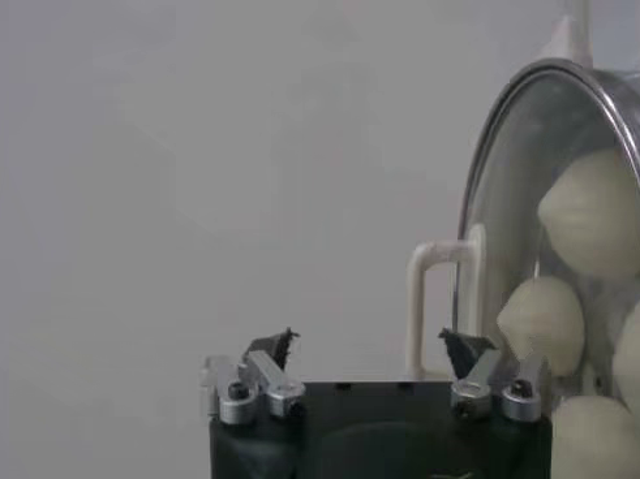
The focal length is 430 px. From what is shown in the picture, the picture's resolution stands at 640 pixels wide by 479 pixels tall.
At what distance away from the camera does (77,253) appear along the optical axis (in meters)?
0.577

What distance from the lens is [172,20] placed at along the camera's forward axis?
60.4 centimetres

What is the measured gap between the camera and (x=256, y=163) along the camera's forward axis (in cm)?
58.7

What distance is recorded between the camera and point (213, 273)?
0.575 metres

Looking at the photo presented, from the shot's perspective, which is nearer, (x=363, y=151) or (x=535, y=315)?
(x=535, y=315)

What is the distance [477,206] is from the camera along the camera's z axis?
0.358 metres

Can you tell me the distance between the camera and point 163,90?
584mm

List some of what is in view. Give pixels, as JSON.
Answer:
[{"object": "glass lid", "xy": [512, 195]}, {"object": "handle", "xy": [426, 302]}]

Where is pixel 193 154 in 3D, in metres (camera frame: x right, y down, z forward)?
(-0.167, -0.113, 0.579)

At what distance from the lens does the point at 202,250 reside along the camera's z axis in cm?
57.4

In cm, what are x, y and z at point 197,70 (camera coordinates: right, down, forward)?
(-16.4, -22.7, 58.6)

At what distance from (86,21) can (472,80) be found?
1.768 feet

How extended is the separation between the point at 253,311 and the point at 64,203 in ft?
0.938

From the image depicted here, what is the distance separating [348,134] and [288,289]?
0.749ft

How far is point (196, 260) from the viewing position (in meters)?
0.574

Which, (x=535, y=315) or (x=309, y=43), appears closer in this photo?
(x=535, y=315)

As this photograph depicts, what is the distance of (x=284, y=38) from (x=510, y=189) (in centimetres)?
41.7
